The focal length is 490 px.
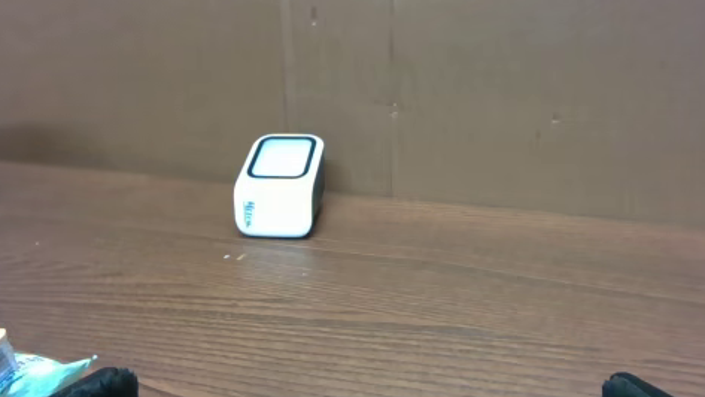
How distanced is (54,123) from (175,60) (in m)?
0.28

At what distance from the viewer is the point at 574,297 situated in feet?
1.39

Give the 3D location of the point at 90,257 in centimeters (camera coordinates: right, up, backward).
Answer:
(-28.2, -6.4, -52.6)

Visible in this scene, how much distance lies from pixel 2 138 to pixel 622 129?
0.98 metres

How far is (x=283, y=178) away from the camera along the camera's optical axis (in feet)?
1.77

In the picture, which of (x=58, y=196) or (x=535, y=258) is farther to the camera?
(x=58, y=196)

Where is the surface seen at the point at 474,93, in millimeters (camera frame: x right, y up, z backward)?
(143, 122, -564)

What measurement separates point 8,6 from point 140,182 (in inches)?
13.08

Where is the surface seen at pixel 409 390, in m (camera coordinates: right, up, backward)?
(0.040, -0.135, -0.334)

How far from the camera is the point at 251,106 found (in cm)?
67.3

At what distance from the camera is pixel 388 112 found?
0.61 metres

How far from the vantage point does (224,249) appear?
1.748 feet

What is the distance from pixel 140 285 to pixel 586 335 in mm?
405

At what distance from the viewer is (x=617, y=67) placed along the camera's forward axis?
503 mm

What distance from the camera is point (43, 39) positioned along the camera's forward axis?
75.3 cm

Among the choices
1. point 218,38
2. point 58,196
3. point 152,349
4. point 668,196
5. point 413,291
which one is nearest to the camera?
point 152,349

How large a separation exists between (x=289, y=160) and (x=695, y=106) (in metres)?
0.44

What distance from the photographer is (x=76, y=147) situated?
2.682ft

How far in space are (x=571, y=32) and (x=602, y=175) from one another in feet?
0.54

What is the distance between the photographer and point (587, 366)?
346 mm

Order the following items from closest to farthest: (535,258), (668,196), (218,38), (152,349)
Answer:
(152,349) < (535,258) < (668,196) < (218,38)

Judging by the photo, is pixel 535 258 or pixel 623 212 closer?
pixel 535 258

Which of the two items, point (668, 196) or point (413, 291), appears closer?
point (413, 291)
